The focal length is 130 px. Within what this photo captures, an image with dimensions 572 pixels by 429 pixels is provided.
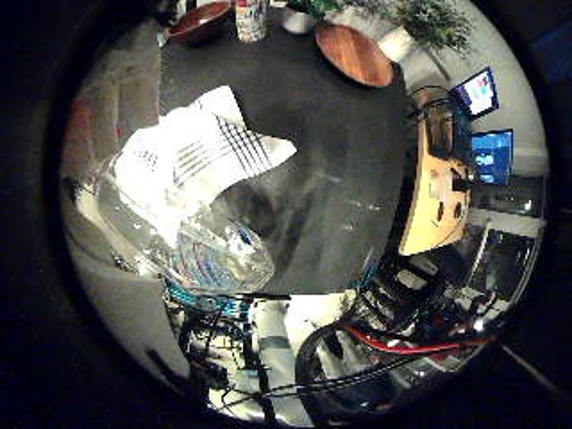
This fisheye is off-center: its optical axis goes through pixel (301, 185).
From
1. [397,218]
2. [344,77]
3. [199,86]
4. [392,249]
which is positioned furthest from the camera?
[392,249]

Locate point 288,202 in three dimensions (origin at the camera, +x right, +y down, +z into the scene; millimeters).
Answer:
(-32, 44, 268)

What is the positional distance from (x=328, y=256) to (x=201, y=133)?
36.7cm

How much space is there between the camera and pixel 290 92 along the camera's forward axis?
0.261 metres

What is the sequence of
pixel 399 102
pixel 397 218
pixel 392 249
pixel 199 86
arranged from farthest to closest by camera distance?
pixel 392 249
pixel 397 218
pixel 399 102
pixel 199 86

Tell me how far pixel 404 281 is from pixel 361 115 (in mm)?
2224

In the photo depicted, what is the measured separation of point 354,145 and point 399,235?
836 millimetres

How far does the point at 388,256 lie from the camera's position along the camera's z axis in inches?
45.01

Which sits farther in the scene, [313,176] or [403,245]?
[403,245]

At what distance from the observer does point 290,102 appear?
0.262 metres

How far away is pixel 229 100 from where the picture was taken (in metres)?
0.208

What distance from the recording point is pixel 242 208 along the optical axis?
0.244 m

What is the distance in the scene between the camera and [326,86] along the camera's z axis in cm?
28.3

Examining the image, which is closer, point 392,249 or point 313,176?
point 313,176

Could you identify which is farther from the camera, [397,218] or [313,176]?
[397,218]

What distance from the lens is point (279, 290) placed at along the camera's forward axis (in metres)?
0.267

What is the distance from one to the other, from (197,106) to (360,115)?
36.7 centimetres

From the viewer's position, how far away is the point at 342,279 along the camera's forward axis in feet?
1.029

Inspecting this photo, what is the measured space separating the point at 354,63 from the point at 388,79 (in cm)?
12.1

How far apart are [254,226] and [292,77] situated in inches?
13.27

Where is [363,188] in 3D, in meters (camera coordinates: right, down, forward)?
(0.147, 0.019, 0.316)

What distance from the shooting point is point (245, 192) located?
0.245 m

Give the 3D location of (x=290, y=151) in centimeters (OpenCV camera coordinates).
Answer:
(-2.7, -5.8, 25.5)
